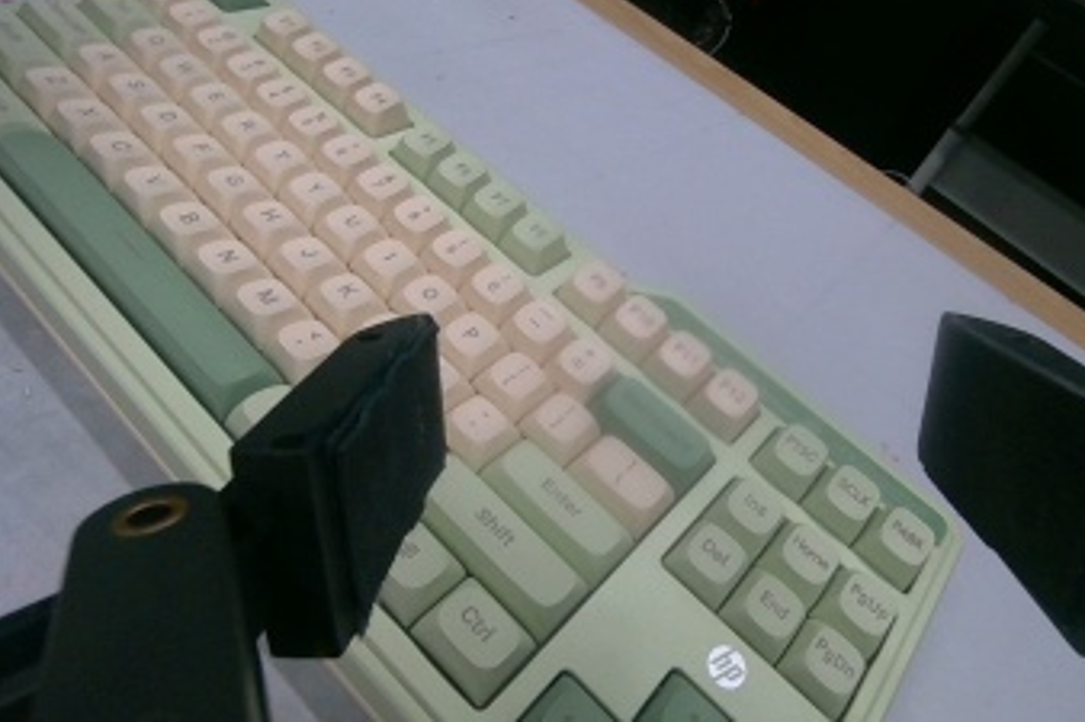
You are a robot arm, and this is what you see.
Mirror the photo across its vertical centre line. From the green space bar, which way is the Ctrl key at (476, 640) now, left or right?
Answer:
Left
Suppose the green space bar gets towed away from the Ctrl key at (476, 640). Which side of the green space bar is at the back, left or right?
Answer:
Right
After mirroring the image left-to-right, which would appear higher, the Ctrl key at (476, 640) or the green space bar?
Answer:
The green space bar
